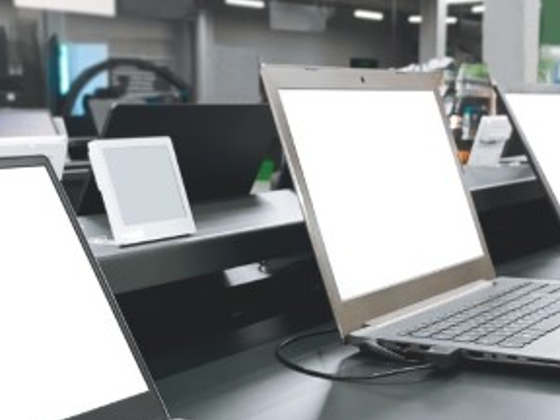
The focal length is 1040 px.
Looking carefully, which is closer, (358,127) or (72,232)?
(72,232)

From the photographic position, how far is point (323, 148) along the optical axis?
44.1 inches

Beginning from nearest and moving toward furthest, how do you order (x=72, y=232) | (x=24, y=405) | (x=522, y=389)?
(x=24, y=405) < (x=72, y=232) < (x=522, y=389)

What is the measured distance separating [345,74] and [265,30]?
51.6 feet

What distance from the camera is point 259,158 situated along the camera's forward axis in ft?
5.22

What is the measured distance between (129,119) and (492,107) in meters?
1.39

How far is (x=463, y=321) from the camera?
45.3 inches

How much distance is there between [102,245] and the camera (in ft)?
3.32

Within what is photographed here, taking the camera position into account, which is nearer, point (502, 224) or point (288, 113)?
point (288, 113)

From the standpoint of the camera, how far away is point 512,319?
1.18m

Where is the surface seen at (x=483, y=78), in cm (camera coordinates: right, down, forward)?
(49, -32, 259)

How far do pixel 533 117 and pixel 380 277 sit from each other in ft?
2.30

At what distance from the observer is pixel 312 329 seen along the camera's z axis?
50.0 inches

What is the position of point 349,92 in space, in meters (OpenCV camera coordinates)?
(0.08, -0.13, 1.21)

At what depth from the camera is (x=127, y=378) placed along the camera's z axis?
776mm

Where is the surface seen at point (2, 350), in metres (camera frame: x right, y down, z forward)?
(-0.19, 0.10, 0.70)

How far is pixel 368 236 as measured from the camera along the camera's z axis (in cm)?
113

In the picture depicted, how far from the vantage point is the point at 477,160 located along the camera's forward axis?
223cm

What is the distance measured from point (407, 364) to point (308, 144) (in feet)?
0.82

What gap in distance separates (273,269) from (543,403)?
58 centimetres

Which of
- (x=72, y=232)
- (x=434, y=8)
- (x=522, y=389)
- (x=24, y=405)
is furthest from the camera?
(x=434, y=8)

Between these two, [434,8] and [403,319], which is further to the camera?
[434,8]

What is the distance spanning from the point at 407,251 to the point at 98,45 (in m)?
11.2
